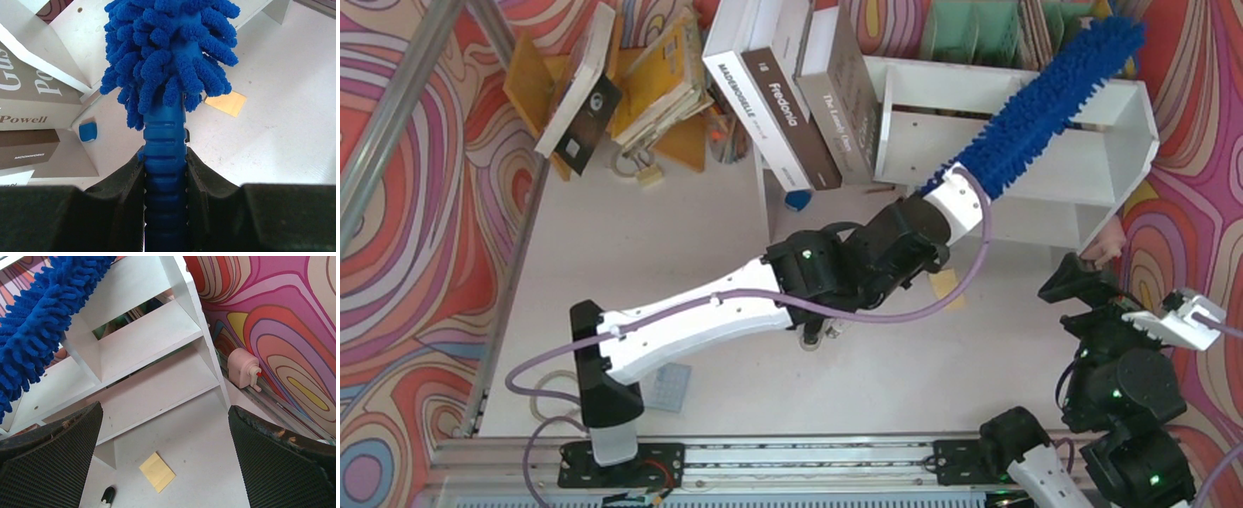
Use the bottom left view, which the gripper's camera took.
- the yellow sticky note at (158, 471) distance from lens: 46.4 cm.
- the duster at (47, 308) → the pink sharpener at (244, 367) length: 41.1 cm.
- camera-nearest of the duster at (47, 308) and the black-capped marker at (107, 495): The duster.
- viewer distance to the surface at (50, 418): 37.4 cm.
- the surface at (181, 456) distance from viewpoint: 47.0 cm.
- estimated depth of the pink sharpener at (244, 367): 48.9 cm.
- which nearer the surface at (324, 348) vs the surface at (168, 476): The surface at (324, 348).
